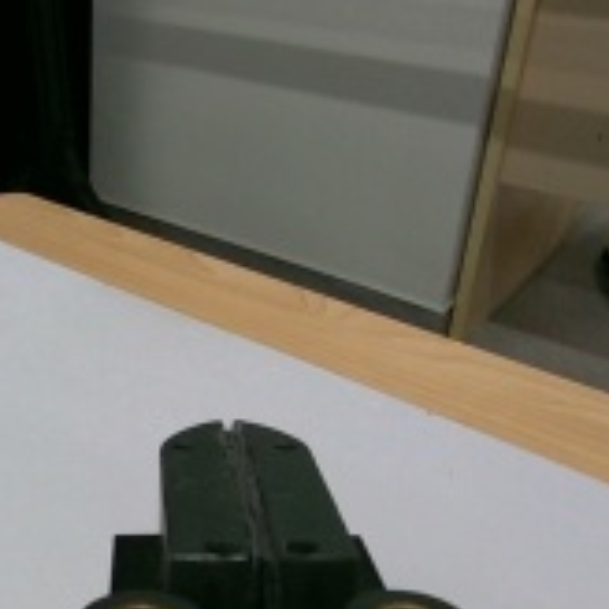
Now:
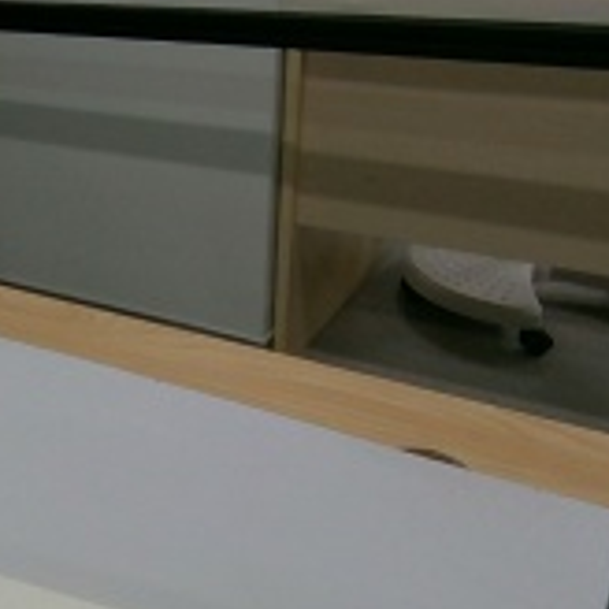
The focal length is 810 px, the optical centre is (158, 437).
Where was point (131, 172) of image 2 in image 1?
[317, 113]
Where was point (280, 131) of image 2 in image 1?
[498, 74]
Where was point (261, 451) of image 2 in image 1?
[580, 532]
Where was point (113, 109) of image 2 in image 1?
[305, 42]
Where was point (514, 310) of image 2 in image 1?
out of view
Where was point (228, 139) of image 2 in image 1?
[434, 81]
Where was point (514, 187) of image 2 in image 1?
out of view
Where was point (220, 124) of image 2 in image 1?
[428, 64]
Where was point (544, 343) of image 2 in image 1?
out of view
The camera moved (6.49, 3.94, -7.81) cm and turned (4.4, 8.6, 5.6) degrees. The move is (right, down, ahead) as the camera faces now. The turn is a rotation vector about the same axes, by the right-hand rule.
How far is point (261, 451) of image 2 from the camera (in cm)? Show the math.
Match in image 1: (580, 532)
Lens distortion: small
With the camera's turn undone = (580, 532) rotated by (-4.4, -8.6, -5.6) degrees = (449, 554)
Shift in x = 449 - 261 = 188 px
Pixels from centre = 449 - 158 = 291 px
Depth = (focal length · move right - pixels from centre · move ahead) / shift = (810 · 6.49 - 291 · (-7.81)) / 188 = (5256.9 - (-2272.71)) / 188 = 7529.61 / 188 = 40.1 cm
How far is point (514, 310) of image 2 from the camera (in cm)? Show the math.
Match in image 1: out of view, so can't triangulate
Estimated depth ≈ 175.4 cm
